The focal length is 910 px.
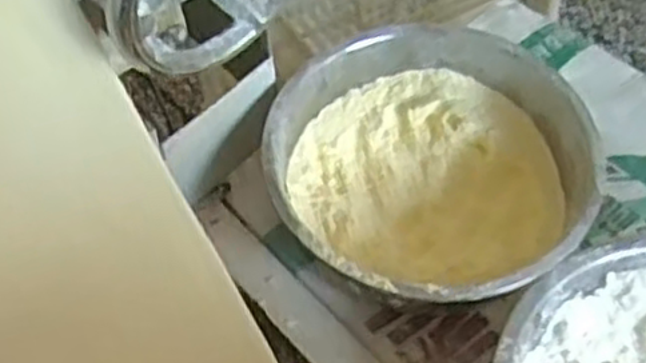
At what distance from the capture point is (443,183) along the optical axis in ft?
2.248

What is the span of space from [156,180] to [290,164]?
284mm

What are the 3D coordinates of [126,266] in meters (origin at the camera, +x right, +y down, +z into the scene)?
(-0.088, 0.038, 0.407)

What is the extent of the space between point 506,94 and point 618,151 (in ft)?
0.359

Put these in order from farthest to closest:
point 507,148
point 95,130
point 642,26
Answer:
1. point 642,26
2. point 507,148
3. point 95,130

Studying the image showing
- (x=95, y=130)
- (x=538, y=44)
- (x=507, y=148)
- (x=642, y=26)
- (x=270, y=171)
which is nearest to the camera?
(x=95, y=130)

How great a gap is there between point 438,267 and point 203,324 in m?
0.240

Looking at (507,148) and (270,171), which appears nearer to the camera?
(270,171)

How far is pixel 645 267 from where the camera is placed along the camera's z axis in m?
0.590

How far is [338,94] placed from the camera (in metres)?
0.693

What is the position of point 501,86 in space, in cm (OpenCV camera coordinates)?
(13.5, -7.2, 69.2)

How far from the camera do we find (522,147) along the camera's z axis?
0.682 meters

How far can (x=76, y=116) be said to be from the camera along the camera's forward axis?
1.249 ft

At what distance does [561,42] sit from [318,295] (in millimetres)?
310

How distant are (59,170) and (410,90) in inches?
14.77

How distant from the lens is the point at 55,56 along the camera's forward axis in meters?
0.371

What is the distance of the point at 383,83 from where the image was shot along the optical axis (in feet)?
2.335

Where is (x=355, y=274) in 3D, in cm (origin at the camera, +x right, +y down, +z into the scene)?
(2.0, 5.7, 56.4)

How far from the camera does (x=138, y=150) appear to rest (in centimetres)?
38.9

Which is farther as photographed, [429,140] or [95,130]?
[429,140]

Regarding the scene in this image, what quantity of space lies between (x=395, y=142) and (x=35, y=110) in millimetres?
365

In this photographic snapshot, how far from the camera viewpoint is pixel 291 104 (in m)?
0.657

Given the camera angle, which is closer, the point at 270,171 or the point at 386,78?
the point at 270,171
